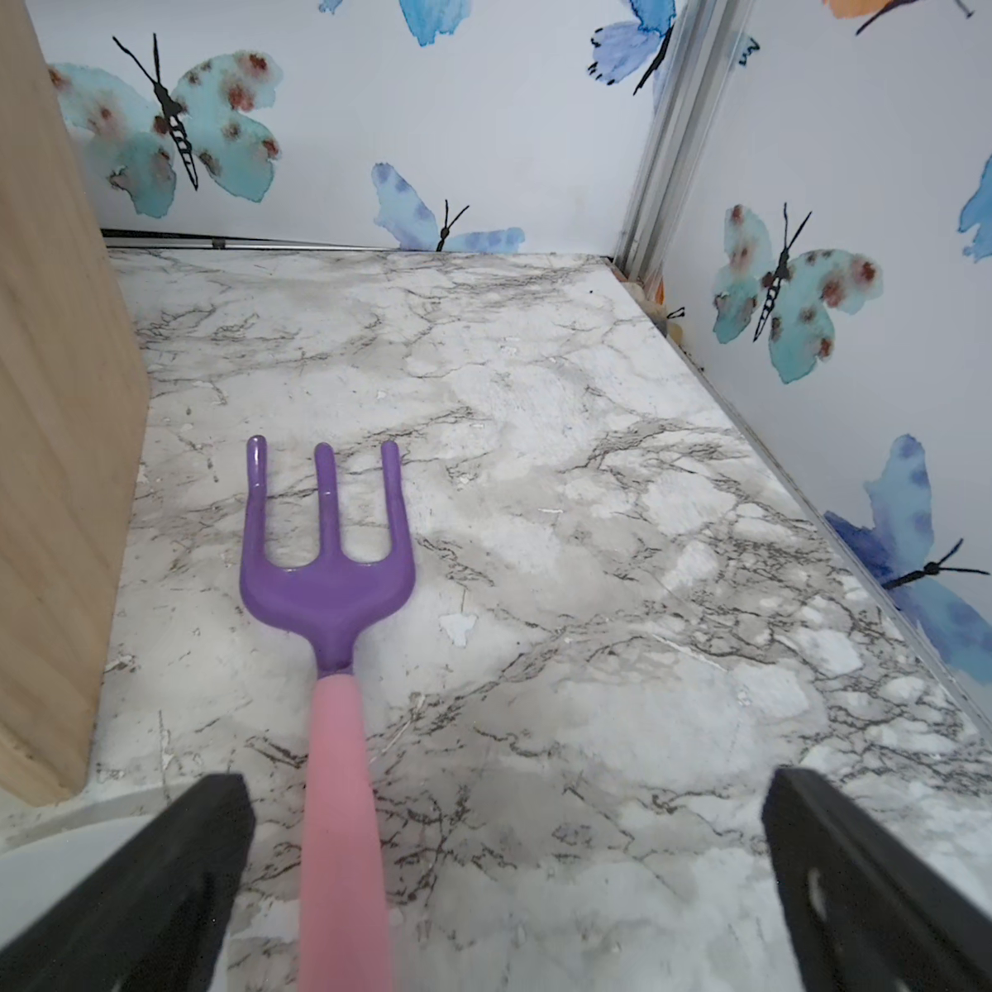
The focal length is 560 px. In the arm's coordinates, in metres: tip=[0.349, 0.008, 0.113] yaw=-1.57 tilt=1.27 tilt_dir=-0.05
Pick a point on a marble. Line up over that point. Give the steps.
Marble: at (639, 642)
Going straight down, the gripper lands at: (451, 939)
Gap right in the image ≈ 0.077 m
Gap up in the image ≈ 0.102 m
Image right, in the arm's axes = (cos(yaw), sin(yaw)) = (cos(-1.57), sin(-1.57)) = (0.001, -1.000)
Image up, in the arm's axes = (-sin(yaw), cos(yaw)) = (1.000, 0.001)
Move = gap right * image right + gap up * image up = 0.077 * (0.001, -1.000) + 0.102 * (1.000, 0.001) = (0.102, -0.077) m
Goal = tip + move = (0.349, 0.008) + (0.102, -0.077) = (0.451, -0.069) m
Distance to move = sqrt(0.102^2 + (-0.077)^2) = 0.128 m
Lined up before moving (within 0.02 m)? 0.128 >= 0.02, so no
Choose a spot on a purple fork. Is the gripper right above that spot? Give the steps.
Purple fork: at (331, 597)
Going straight down, the gripper lands at: (451, 939)
Gap right in the image ≈ -0.055 m
Gap up in the image ≈ 0.098 m
Image right, in the arm's axes = (cos(yaw), sin(yaw)) = (cos(-1.57), sin(-1.57)) = (0.001, -1.000)
Image up, in the arm's axes = (-sin(yaw), cos(yaw)) = (1.000, 0.001)
Move = gap right * image right + gap up * image up = -0.055 * (0.001, -1.000) + 0.098 * (1.000, 0.001) = (0.098, 0.055) m
Goal = tip + move = (0.349, 0.008) + (0.098, 0.055) = (0.447, 0.063) m
Distance to move = sqrt(0.098^2 + 0.055^2) = 0.112 m
Lined up (within 0.02 m)? 0.112 >= 0.02, so no
